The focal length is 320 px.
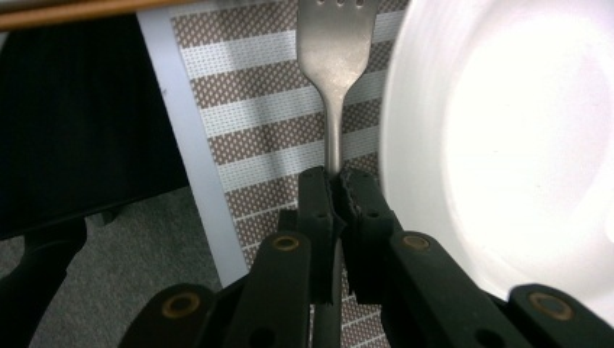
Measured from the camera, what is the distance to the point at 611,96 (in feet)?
0.51

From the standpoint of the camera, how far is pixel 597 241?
153mm

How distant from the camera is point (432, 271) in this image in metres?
0.06

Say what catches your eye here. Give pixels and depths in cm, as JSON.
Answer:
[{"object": "striped placemat", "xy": [246, 108], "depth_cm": 12.4}, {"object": "silver fork", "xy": [335, 65], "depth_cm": 9.4}, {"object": "white plate", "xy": [506, 145], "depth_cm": 14.6}]

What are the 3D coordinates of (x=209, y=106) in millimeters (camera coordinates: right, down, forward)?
(-37, -26, 121)

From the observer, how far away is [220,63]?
119 millimetres

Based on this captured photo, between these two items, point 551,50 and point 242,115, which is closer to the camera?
point 242,115

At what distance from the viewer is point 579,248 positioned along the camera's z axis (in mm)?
152

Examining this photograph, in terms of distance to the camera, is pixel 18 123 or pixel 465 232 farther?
pixel 18 123

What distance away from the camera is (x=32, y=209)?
206mm

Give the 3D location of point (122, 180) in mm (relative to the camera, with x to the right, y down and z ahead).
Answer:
(-132, 5, 225)

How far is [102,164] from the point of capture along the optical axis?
0.692ft

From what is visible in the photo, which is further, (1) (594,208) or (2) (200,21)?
(1) (594,208)

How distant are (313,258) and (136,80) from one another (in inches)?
7.33

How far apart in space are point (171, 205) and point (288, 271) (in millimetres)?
714

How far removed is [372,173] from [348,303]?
61mm

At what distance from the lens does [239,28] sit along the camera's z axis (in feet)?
0.39
